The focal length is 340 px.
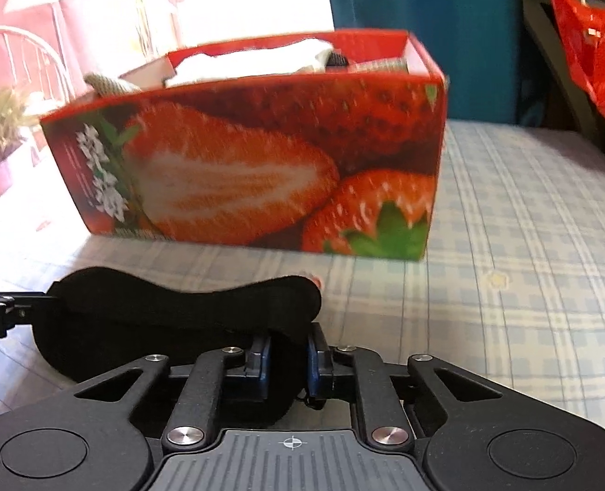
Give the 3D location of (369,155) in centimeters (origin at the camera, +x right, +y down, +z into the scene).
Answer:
(3.8, -5.1, 19.0)

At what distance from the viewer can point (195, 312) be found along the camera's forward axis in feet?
0.53

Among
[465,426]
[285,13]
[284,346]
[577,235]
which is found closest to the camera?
[465,426]

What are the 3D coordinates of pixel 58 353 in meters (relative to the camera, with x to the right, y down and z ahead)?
(-0.157, 0.069, 0.177)

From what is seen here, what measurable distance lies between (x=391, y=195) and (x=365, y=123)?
48 mm

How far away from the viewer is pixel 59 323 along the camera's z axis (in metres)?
0.19

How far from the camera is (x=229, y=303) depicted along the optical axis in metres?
0.16

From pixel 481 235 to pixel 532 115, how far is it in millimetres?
486

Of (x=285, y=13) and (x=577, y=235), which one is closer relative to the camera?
(x=577, y=235)

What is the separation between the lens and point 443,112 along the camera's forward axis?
0.538 feet

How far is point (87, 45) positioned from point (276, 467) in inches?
32.50

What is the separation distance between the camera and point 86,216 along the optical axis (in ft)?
0.93

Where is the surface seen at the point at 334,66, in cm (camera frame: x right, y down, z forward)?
(3.0, -15.8, 28.0)

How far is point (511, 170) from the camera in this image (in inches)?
12.82

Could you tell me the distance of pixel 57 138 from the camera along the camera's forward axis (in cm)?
22.6

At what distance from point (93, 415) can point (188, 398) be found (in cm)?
2.1

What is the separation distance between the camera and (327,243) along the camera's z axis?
241 mm

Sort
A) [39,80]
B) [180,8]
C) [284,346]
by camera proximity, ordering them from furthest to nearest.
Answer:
[180,8] → [39,80] → [284,346]

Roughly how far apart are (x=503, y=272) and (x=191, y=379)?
0.22m

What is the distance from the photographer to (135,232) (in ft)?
0.92

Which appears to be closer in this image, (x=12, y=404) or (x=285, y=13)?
(x=12, y=404)

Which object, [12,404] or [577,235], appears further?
[577,235]

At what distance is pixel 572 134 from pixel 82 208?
2.162 feet
